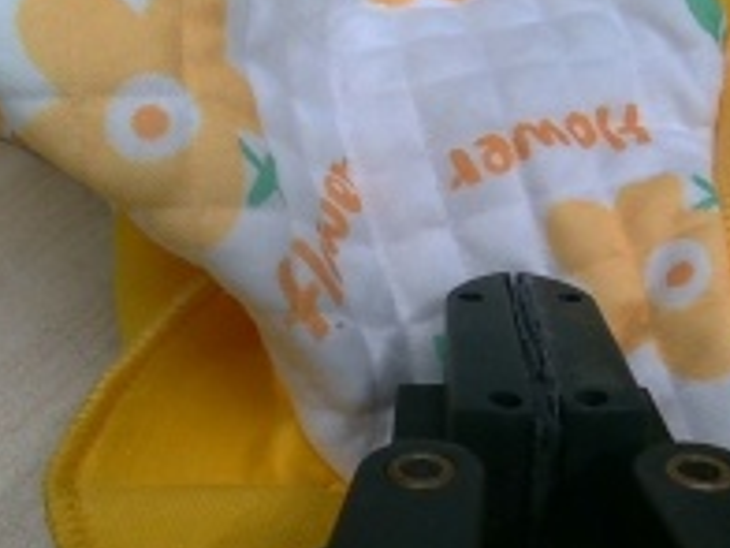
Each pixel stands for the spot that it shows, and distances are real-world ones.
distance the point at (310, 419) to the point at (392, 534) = 32 mm
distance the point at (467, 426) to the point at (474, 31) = 63 mm
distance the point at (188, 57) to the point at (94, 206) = 50 mm
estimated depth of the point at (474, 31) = 114 mm
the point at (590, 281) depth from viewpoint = 94 mm
